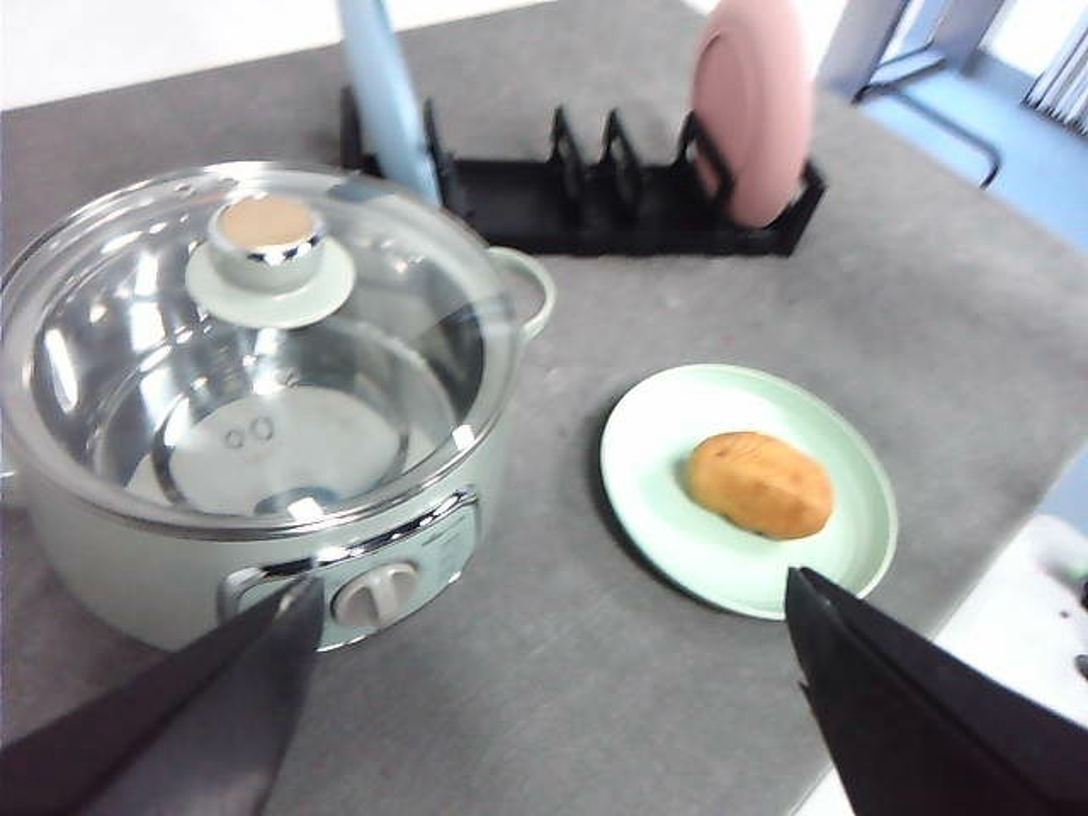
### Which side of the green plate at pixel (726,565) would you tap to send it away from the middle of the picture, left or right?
Left.

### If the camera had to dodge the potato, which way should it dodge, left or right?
Left.

